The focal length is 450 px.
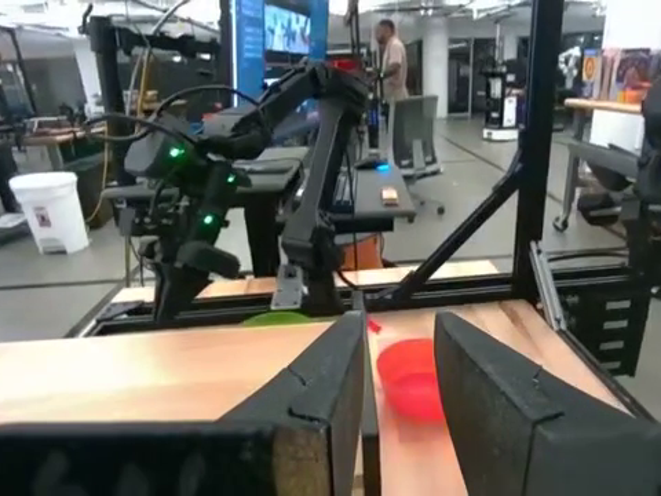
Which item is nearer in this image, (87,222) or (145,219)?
(145,219)

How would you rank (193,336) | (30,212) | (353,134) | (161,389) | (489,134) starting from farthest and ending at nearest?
(489,134) > (30,212) > (353,134) > (193,336) > (161,389)

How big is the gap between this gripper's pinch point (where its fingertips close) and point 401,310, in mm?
674

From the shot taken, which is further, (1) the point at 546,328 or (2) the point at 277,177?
(2) the point at 277,177

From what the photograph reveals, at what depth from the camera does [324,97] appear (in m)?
0.71

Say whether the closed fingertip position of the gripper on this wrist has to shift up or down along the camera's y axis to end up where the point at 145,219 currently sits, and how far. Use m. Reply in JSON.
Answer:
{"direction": "up", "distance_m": 0.052}

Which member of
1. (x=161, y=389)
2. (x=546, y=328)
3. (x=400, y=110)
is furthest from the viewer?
(x=400, y=110)

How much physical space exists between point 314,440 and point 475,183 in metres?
4.70

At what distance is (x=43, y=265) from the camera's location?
11.411 feet

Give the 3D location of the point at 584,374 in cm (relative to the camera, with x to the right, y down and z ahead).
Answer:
(33.9, 16.8, 56.9)

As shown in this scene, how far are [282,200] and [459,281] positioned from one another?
0.51 m

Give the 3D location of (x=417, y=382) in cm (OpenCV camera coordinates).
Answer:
(11.5, 17.6, 57.8)

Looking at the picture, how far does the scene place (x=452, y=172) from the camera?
4.89 metres

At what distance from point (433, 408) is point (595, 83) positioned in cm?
356.3

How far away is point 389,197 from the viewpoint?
4.045ft

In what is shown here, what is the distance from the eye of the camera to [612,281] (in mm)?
762

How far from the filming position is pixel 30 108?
4.63 metres

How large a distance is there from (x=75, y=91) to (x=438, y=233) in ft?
13.58

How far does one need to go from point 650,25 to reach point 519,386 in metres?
4.01

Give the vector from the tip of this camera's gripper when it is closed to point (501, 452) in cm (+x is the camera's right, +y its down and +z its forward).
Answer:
(0.9, 1.1, -4.3)

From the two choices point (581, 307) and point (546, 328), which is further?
point (581, 307)

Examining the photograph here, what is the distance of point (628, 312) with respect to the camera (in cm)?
77.6

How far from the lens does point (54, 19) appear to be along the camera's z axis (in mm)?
4642

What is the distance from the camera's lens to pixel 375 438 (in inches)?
10.36

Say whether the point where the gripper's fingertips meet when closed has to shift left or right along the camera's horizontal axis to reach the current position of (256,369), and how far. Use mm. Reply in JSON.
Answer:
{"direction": "left", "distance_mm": 81}

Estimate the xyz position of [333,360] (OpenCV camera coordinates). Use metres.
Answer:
(0.001, 0.019, 0.077)

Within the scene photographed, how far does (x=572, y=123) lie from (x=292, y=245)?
3.70m
